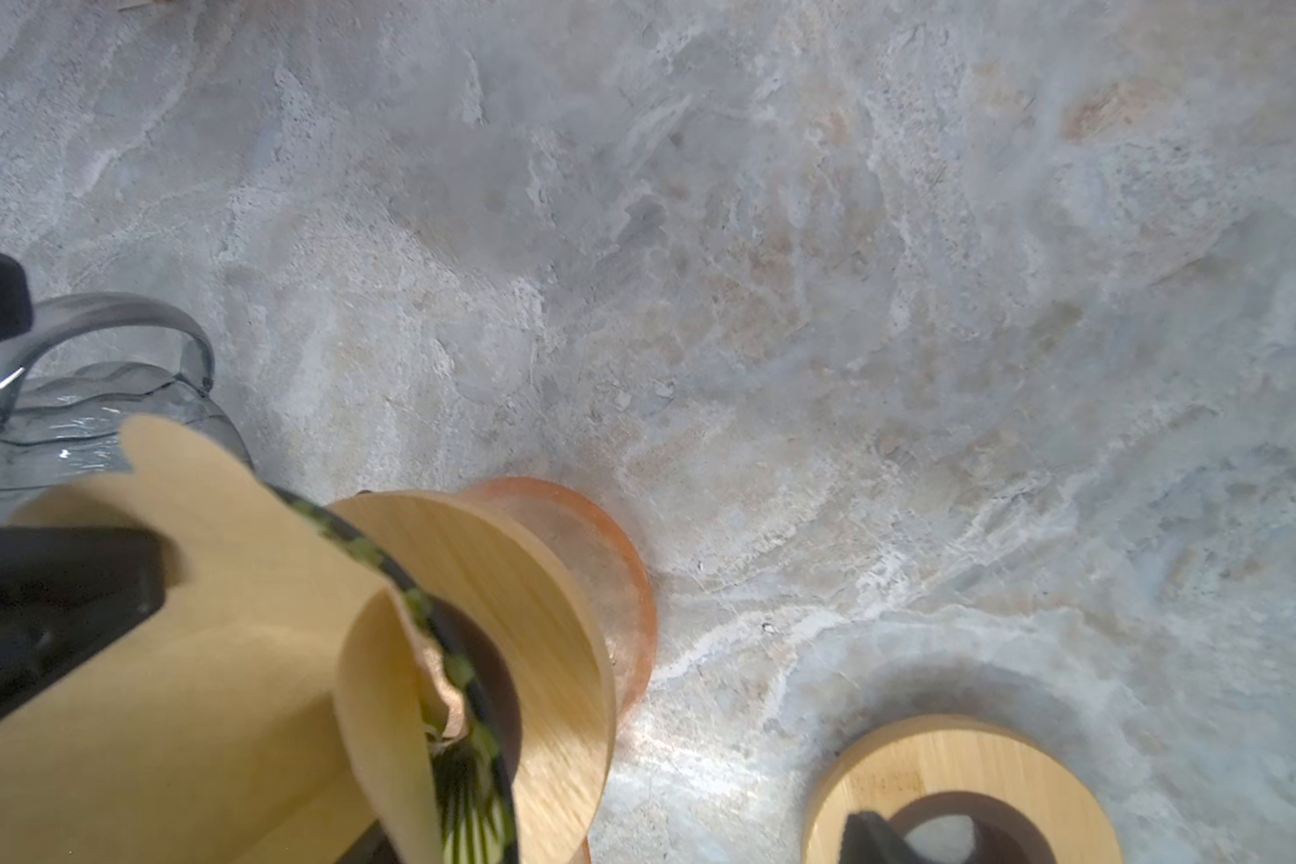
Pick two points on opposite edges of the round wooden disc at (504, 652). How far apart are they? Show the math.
Actual span ≈ 8.0 cm
Opposite edges: (427, 492), (589, 826)
Span in the image = √((589 - 427)² + (826 - 492)²) = 371 px
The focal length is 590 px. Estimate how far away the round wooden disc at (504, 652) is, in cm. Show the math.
Distance = focal length × actual span / span in the image = 590 × 8.0 / 371 = 12.7 cm
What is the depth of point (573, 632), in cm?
13.1
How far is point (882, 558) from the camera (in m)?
0.217
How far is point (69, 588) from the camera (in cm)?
8.2
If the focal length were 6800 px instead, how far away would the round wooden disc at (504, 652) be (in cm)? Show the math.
Distance = focal length × actual span / span in the image = 6800 × 8.0 / 371 = 146.6 cm
